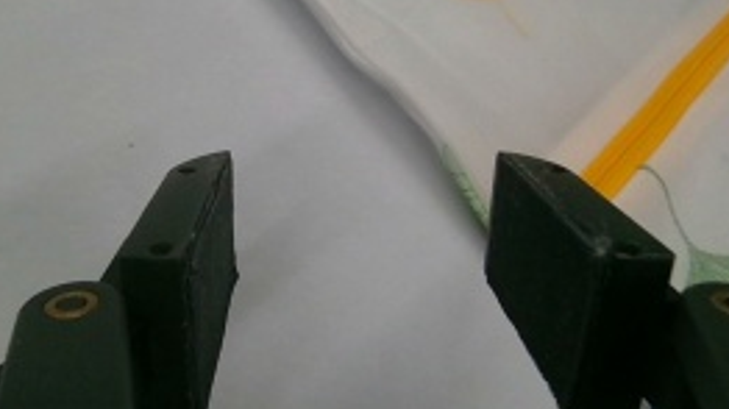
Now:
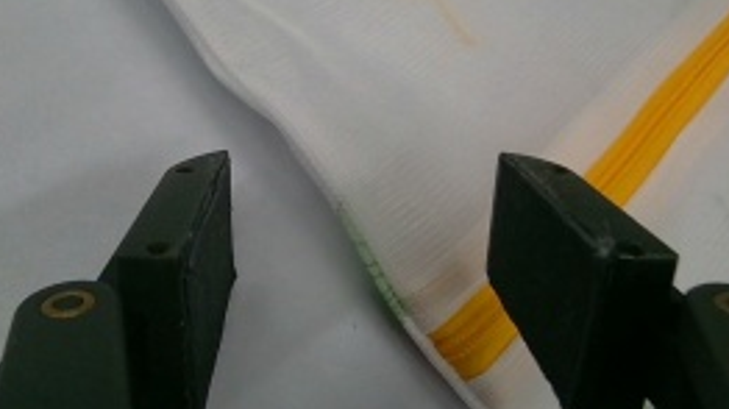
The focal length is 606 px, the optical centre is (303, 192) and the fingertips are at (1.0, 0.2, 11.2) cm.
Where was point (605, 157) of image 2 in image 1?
[630, 123]
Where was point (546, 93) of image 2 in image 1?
[586, 75]
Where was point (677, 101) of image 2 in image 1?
[687, 82]
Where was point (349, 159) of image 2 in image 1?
[452, 121]
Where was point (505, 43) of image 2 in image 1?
[552, 37]
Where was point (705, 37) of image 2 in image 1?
[707, 33]
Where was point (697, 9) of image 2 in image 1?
[698, 12]
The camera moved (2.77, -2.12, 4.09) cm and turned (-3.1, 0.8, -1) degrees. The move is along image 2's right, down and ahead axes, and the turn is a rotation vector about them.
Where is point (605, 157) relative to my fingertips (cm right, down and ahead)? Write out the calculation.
In image 1: (630, 123)
Lens distortion: small
With the camera's turn undone = (630, 123) rotated by (3.1, -0.8, 1) degrees = (623, 96)
Shift in y = 96 − 157 = -61 px
Pixels from centre = 96 − 192 = -96 px
Depth = (focal length × move down − pixels from centre × move ahead) / shift = (606 × (-2.12) − (-96) × 4.09) / (-61) = (-1284.72 − (-392.64)) / (-61) = -892.08 / (-61) = 14.6 cm
Right of the camera = (x − centre x) × depth / focal length = (605 − 303) × 14.6 / 606 = 7.3 cm
Down from the camera = (y − centre y) × depth / focal length = (157 − 192) × 14.6 / 606 = -0.8 cm
From the fingertips = (right, down, depth) − fingertips = (7.3, -0.8, 14.6) − (1.0, 0.2, 11.2) = (6.3, -1.0, 3.4) cm
Would the fingertips close on that exact spot? no
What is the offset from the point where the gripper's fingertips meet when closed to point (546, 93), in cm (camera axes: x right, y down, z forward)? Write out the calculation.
In image 1: (586, 75)
Lens distortion: small
With the camera's turn undone = (586, 75) rotated by (3.1, -0.8, 1) degrees = (581, 46)
Shift in y = 46 − 93 = -47 px
Pixels from centre = 46 − 192 = -146 px
Depth = (focal length × move down − pixels from centre × move ahead) / shift = (606 × (-2.12) − (-146) × 4.09) / (-47) = (-1284.72 − (-597.14)) / (-47) = -687.58 / (-47) = 14.6 cm
Right of the camera = (x − centre x) × depth / focal length = (546 − 303) × 14.6 / 606 = 5.9 cm
Down from the camera = (y − centre y) × depth / focal length = (93 − 192) × 14.6 / 606 = -2.4 cm
From the fingertips = (right, down, depth) − fingertips = (5.9, -2.4, 14.6) − (1.0, 0.2, 11.2) = (4.9, -2.6, 3.4) cm
Would the fingertips close on that exact spot? no
